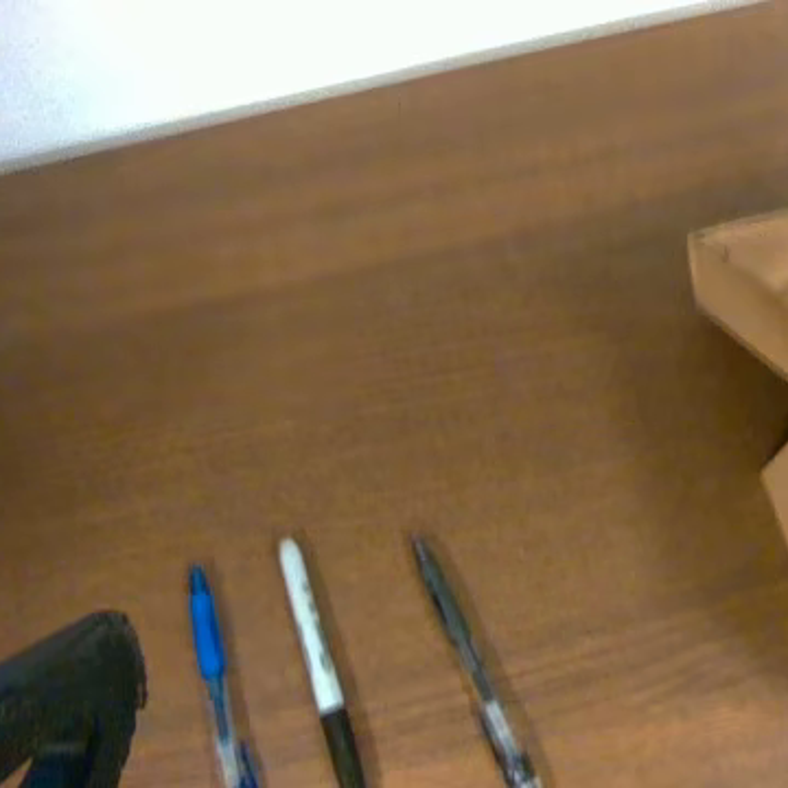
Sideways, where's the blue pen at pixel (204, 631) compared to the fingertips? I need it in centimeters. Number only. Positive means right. -14.6
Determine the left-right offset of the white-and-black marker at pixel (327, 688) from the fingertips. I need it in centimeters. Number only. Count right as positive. -8.0
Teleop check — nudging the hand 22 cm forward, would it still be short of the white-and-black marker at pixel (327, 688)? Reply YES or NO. NO.
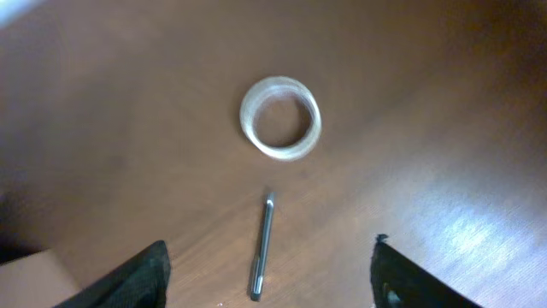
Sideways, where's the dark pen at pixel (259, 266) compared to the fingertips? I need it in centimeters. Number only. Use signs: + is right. -1.7
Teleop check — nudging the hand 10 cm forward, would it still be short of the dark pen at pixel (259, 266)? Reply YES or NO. YES.
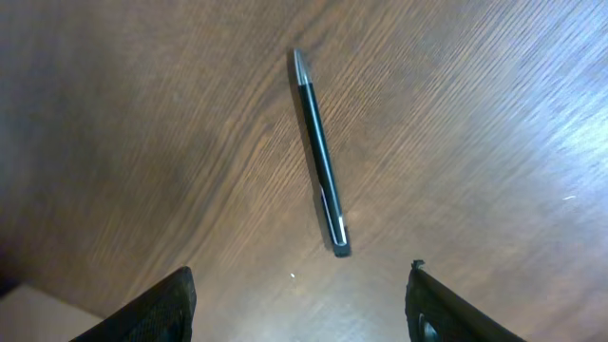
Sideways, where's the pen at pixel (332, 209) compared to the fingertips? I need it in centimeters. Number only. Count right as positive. +2.1
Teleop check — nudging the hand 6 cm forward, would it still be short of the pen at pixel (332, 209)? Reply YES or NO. YES.
